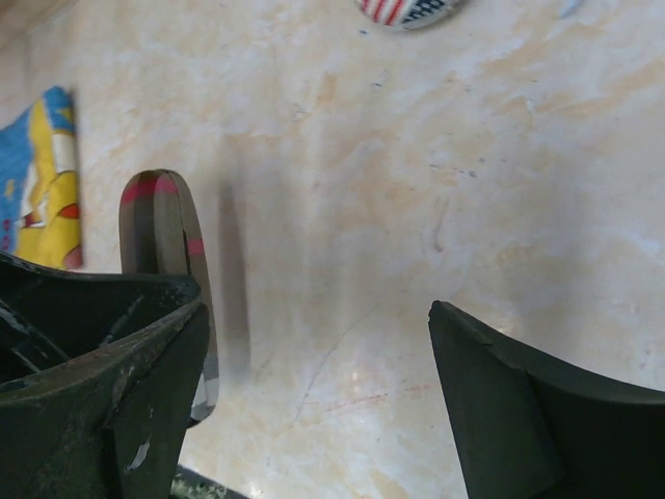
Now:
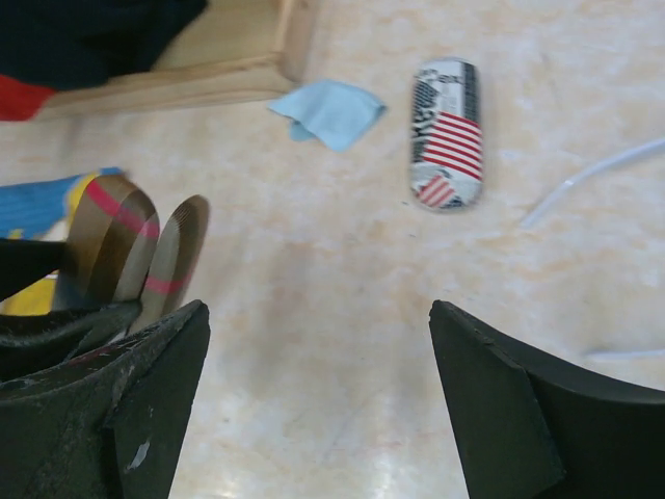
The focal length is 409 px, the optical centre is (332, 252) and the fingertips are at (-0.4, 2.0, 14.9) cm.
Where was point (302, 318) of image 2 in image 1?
[255, 236]
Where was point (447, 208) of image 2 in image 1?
[419, 18]
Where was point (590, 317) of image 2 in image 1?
out of view
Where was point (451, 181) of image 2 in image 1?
out of view
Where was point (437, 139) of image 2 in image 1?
out of view
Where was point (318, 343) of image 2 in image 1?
[276, 267]
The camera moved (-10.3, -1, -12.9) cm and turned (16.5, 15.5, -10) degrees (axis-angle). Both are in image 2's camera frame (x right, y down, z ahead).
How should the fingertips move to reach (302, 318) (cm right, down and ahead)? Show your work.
Same point in image 1: (255, 236)
Lens distortion: small
Corrected for the turn = (255, 236) rotated by (-16.5, -15.5, 10) degrees = (120, 335)
Shift in x = 120 - 302 = -182 px
Pixels from centre = 120 - 332 = -212 px
Depth = (focal length × move right - pixels from centre × move ahead) / shift = (409 × (-10.3) - (-212) × (-12.9)) / (-182) = (-4212.7 - 2734.8) / (-182) = -6947.5 / (-182) = 38.2 cm
Right of the camera = (x - centre x) × depth / focal length = (302 - 332) × 38.2 / 409 = -2.8 cm
Down from the camera = (y - centre y) × depth / focal length = (318 - 252) × 38.2 / 409 = 6.2 cm
Offset = (right, down, depth) - fingertips = (-2.8, 6.2, 38.2) - (-0.4, 2.0, 14.9) = (-2.4, 4.2, 23.3) cm
If I closed now, would that point be between the fingertips? no
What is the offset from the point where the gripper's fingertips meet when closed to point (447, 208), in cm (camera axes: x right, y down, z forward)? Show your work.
Same point in image 1: (419, 18)
Lens distortion: small
Corrected for the turn = (419, 18) rotated by (-16.5, -15.5, 10) degrees = (328, 166)
Shift in x = 328 - 447 = -119 px
Pixels from centre = 328 - 332 = -4 px
Depth = (focal length × move right - pixels from centre × move ahead) / shift = (409 × (-10.3) - (-4) × (-12.9)) / (-119) = (-4212.7 - 51.6) / (-119) = -4264.3 / (-119) = 35.8 cm
Right of the camera = (x - centre x) × depth / focal length = (447 - 332) × 35.8 / 409 = 10.1 cm
Down from the camera = (y - centre y) × depth / focal length = (208 - 252) × 35.8 / 409 = -3.9 cm
Offset = (right, down, depth) - fingertips = (10.1, -3.9, 35.8) - (-0.4, 2.0, 14.9) = (10.5, -5.9, 20.9) cm
If I closed now, would that point be between the fingertips? no
